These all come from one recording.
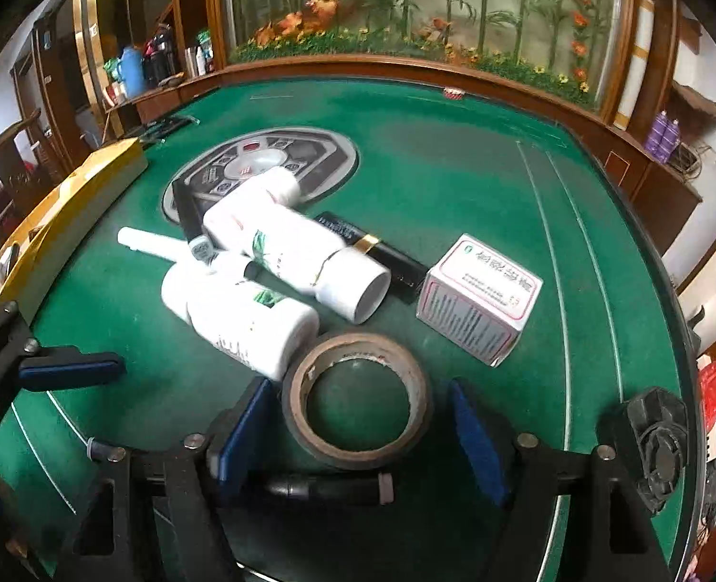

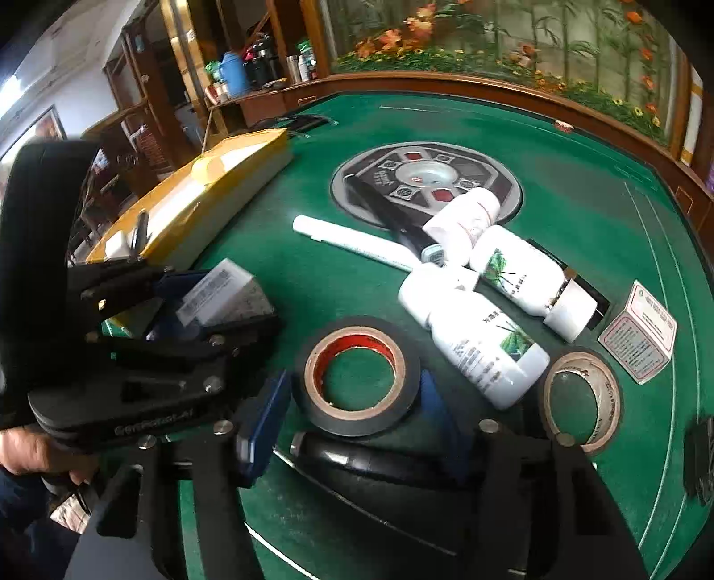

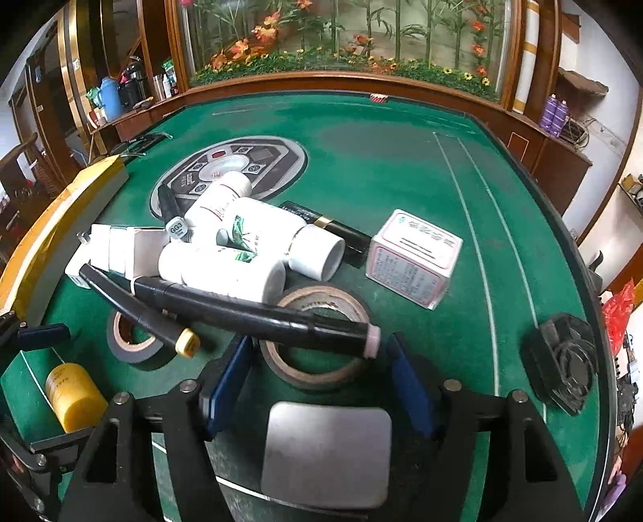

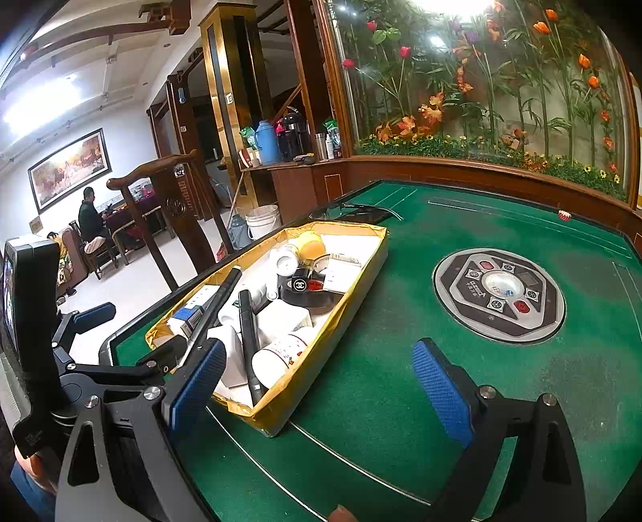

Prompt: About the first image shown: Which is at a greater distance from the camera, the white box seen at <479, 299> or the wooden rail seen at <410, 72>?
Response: The wooden rail

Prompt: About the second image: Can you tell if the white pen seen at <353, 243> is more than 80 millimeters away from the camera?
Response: Yes

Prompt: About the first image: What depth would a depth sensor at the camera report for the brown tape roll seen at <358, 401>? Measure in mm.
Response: Approximately 117 millimeters

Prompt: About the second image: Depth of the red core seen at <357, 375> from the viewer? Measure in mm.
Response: Approximately 136 millimeters

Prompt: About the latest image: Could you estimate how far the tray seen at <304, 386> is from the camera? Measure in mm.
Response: Approximately 175 millimeters

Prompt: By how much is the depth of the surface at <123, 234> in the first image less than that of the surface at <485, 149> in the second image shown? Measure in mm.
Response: 105 millimeters

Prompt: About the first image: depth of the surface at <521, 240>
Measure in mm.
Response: Approximately 184 millimeters

